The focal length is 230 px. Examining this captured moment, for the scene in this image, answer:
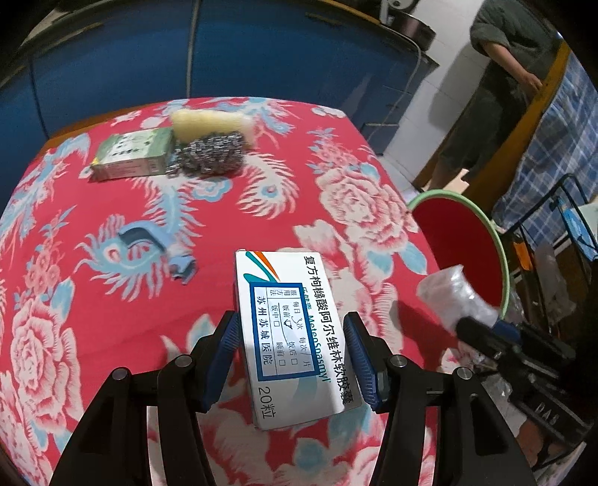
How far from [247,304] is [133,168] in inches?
7.47

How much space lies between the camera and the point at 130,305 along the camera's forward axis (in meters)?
0.127

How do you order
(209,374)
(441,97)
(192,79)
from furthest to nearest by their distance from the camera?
1. (441,97)
2. (192,79)
3. (209,374)

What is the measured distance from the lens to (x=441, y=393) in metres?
0.059

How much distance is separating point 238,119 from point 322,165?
0.358 feet

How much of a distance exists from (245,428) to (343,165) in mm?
280

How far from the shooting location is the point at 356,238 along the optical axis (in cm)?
20.7

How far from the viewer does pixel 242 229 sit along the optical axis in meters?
0.184

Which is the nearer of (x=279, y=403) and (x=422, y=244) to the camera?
(x=279, y=403)

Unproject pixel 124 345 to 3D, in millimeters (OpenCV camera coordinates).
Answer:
(-118, 67, 111)

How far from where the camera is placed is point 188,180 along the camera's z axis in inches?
7.85

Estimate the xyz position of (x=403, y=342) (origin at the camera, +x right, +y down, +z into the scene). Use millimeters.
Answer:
(85, 79, 161)

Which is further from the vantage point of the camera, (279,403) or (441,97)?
(441,97)

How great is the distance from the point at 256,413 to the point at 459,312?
0.133 metres

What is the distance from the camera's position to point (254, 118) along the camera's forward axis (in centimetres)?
29.0

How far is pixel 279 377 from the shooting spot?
0.086 m

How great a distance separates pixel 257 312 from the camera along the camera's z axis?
10.1 centimetres

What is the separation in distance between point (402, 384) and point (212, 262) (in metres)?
0.145

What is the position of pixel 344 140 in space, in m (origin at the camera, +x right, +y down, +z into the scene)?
(0.066, -0.149, 0.309)

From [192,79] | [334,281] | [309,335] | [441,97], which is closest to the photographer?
[309,335]

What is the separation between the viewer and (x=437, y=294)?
0.411 feet

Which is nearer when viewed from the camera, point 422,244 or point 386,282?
point 386,282
